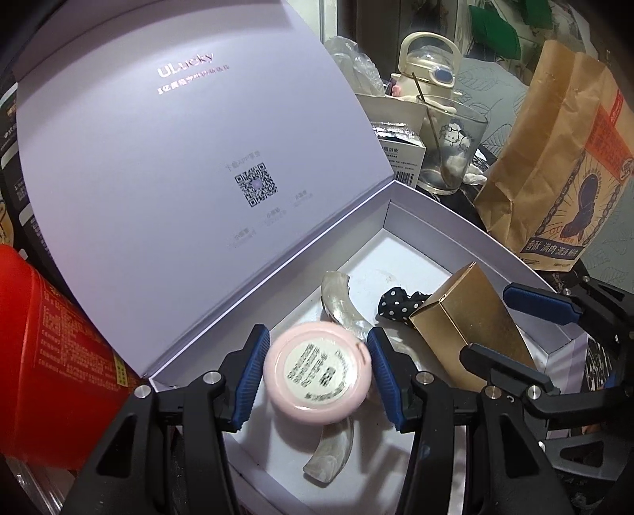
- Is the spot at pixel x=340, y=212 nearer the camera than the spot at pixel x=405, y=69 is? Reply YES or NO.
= YES
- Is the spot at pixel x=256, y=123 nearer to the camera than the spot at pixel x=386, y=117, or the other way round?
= spot at pixel x=256, y=123
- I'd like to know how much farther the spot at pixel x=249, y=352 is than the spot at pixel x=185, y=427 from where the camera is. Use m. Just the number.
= 0.042
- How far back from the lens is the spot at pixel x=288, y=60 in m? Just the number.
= 0.119
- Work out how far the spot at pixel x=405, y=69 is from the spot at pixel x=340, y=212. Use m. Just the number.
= 0.278
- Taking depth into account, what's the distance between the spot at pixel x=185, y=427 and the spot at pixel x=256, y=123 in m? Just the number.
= 0.141
